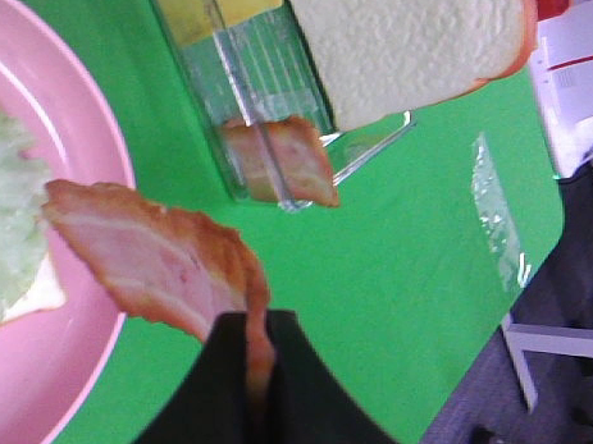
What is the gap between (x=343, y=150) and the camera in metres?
0.396

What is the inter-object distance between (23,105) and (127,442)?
16.6 centimetres

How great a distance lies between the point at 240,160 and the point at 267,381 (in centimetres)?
25.0

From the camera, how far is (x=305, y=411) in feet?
0.276

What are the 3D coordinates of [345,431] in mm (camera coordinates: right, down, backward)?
(6, 25, -79)

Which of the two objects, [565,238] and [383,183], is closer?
[383,183]

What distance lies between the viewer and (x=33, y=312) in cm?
25.8

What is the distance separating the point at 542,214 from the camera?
642 millimetres

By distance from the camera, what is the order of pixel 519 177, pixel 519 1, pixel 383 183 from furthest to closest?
1. pixel 519 177
2. pixel 383 183
3. pixel 519 1

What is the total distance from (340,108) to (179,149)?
0.121m

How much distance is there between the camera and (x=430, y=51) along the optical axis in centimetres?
35.7

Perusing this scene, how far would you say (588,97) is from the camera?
1.716 metres

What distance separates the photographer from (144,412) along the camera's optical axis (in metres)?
0.314

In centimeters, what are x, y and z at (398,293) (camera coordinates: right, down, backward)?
(7.4, 5.2, -47.1)

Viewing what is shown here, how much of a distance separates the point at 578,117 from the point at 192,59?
1.683m

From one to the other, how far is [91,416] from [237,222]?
0.422 ft

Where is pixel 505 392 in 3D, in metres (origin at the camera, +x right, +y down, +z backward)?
(0.630, 0.515, -2.016)

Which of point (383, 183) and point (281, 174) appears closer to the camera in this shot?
point (281, 174)

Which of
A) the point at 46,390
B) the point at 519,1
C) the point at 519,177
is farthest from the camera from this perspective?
the point at 519,177

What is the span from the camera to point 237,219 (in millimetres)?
362

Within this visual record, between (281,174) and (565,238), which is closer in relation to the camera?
(281,174)

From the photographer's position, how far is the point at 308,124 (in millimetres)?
274
